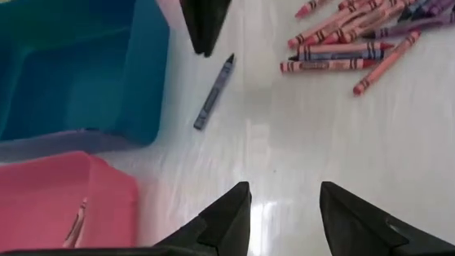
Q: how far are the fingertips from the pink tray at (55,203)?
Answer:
304 millimetres
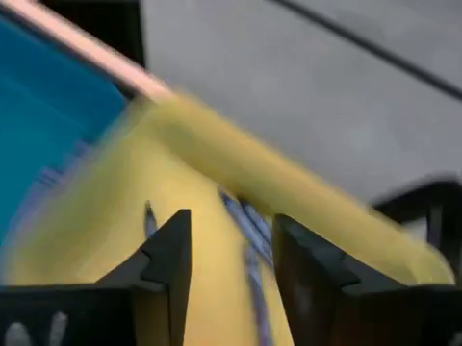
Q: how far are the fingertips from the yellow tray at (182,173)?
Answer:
118 millimetres
